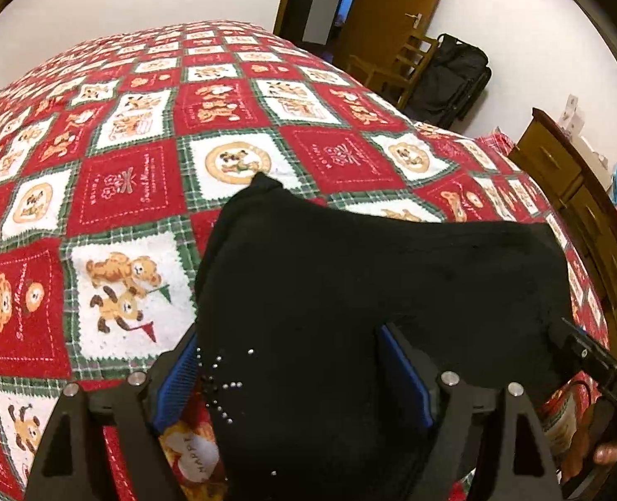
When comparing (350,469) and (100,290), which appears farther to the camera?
(100,290)

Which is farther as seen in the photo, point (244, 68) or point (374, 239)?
point (244, 68)

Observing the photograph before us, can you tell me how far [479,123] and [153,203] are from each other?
6.098 feet

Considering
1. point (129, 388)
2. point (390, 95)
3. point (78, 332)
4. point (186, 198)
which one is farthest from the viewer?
point (390, 95)

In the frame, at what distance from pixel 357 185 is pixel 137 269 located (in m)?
0.169

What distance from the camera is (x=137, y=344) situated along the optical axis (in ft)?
0.325

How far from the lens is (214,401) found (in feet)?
0.263

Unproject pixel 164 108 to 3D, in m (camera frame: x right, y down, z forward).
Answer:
(-0.155, -0.159, 0.217)

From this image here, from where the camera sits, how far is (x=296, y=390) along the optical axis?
87 millimetres

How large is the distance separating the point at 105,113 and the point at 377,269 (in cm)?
33.1

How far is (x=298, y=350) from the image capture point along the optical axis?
0.310 feet

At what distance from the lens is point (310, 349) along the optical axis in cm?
9.6

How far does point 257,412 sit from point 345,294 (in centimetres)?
6.1

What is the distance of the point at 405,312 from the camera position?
112 millimetres

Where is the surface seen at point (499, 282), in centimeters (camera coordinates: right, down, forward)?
(12.2, 1.9, 12.8)

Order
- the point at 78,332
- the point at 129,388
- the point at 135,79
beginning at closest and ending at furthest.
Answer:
the point at 129,388 < the point at 78,332 < the point at 135,79

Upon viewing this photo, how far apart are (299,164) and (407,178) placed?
0.108 metres

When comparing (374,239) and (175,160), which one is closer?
(374,239)

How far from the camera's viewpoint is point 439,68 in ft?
4.052

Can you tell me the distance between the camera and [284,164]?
0.633 feet

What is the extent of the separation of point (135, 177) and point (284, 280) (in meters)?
0.146

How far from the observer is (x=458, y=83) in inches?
45.41

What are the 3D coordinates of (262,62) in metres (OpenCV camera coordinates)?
(-0.073, -0.330, 0.353)
